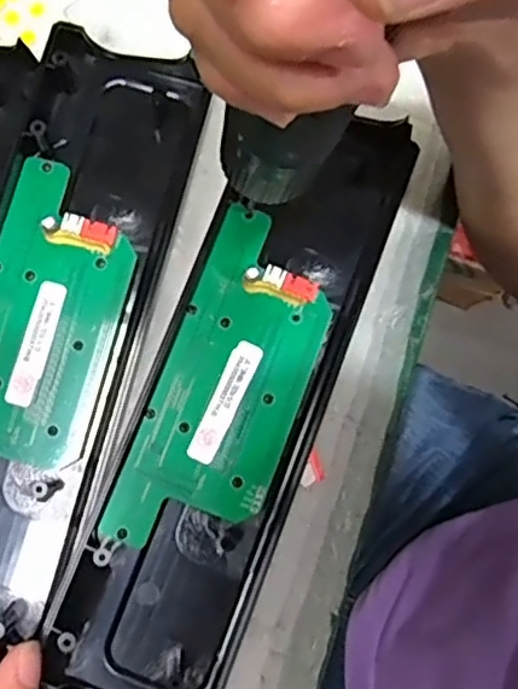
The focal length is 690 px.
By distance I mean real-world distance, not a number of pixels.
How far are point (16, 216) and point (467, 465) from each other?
1.099ft

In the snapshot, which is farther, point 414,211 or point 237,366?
point 414,211

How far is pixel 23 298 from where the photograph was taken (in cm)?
26.3

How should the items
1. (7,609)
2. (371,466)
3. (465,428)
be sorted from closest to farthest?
(7,609), (371,466), (465,428)

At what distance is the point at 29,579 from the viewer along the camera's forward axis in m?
0.254

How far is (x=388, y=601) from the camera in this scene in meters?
0.428

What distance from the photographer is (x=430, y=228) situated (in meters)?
0.305

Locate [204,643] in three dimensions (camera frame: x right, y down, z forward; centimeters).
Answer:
(-2.1, 11.1, 25.6)

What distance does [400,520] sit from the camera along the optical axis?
0.459 m

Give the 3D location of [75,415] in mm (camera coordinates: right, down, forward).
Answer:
(-71, 27, 262)

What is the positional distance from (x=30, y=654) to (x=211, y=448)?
9.4cm

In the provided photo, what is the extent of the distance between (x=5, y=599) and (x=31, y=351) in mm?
93

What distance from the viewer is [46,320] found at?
0.860ft

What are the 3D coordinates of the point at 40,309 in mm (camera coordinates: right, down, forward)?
(-85, -14, 263)

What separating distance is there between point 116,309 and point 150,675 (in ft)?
0.449

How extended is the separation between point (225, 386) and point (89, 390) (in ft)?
0.173

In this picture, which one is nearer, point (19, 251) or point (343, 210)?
point (19, 251)

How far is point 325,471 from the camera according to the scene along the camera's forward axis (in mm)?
279

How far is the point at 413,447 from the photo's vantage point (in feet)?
1.558

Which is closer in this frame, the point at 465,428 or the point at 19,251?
the point at 19,251

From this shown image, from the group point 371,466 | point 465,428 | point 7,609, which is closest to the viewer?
point 7,609

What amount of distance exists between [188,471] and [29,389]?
0.068 meters

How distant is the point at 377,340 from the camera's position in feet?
0.958
